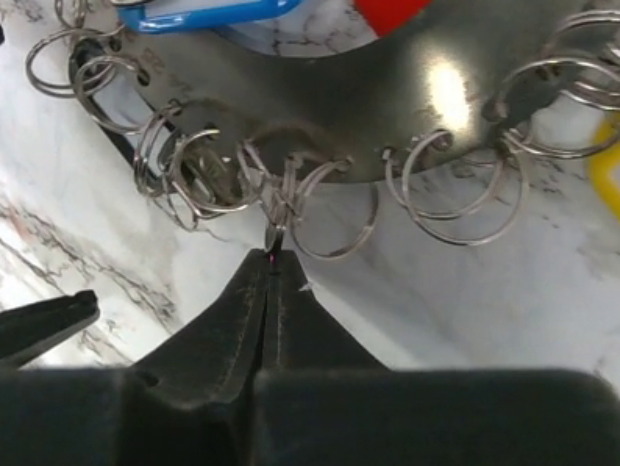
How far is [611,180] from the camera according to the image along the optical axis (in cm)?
10.9

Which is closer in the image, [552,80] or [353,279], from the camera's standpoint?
[552,80]

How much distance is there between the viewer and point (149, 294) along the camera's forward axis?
0.195 metres

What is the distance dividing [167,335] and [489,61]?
13.5 centimetres

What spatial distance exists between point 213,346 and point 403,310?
0.070 m

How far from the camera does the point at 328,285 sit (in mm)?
157

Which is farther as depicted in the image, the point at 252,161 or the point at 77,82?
the point at 77,82

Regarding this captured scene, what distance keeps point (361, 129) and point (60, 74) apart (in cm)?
9.8

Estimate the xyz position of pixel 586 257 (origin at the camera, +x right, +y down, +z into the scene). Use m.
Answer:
(0.054, 0.005, 0.121)

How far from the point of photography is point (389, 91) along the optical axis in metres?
0.118

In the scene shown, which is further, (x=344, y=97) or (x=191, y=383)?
(x=344, y=97)

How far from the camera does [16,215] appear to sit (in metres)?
0.213

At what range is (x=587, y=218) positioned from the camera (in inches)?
4.63

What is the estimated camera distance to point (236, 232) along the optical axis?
0.538 feet

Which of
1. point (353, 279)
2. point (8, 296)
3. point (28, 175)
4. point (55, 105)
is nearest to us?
point (353, 279)

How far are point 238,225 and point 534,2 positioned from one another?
9.1cm

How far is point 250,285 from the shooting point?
4.61 inches

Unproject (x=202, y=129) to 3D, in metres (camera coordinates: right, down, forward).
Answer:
(-0.026, -0.025, 0.145)

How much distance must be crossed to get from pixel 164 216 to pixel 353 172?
0.069 meters

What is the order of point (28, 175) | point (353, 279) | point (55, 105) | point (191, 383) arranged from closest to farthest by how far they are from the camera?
point (191, 383) < point (353, 279) < point (55, 105) < point (28, 175)

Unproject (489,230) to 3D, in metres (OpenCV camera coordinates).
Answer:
(0.037, -0.001, 0.129)

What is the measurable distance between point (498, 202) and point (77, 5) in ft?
0.371

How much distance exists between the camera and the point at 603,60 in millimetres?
102
